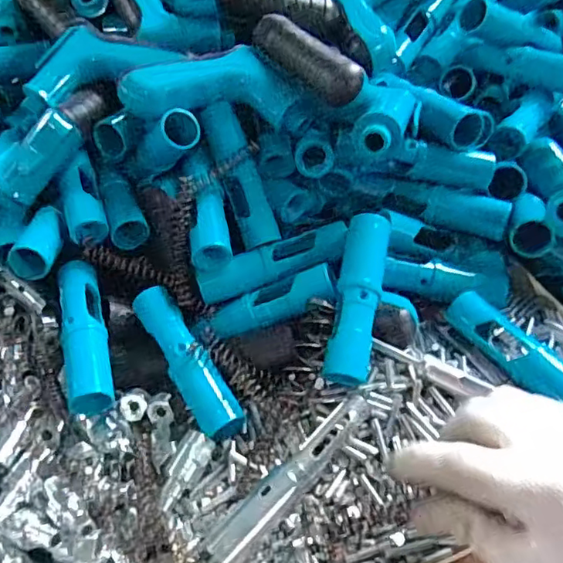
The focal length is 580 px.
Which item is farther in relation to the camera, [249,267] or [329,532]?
[249,267]

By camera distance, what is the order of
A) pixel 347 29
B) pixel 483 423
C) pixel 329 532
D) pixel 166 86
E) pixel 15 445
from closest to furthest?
pixel 483 423 < pixel 329 532 < pixel 15 445 < pixel 166 86 < pixel 347 29

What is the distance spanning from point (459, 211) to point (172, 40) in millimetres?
291

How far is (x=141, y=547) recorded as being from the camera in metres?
0.370

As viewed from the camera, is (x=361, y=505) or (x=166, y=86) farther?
(x=166, y=86)

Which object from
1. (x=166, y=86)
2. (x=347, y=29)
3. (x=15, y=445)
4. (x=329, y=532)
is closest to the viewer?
(x=329, y=532)

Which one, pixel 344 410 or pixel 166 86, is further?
pixel 166 86

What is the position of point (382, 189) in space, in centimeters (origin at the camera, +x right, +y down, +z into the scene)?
(8.2, -7.4, 46.8)

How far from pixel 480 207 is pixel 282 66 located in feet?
0.622

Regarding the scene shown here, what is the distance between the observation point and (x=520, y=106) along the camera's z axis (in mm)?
517

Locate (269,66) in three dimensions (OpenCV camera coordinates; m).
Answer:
(-0.010, -0.171, 0.456)

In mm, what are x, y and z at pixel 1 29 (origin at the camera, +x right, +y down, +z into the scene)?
(-284, -256, 573)

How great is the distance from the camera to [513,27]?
53.8 cm

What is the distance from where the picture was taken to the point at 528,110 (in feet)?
1.681

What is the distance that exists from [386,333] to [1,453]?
275mm

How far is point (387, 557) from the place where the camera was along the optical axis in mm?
333

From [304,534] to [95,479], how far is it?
0.141m

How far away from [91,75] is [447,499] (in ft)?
1.395

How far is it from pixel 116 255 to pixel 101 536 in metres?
0.202

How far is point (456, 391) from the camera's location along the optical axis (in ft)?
1.266

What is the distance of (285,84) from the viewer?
17.84 inches

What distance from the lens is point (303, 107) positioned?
44.6 centimetres

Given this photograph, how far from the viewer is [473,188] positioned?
45.5cm
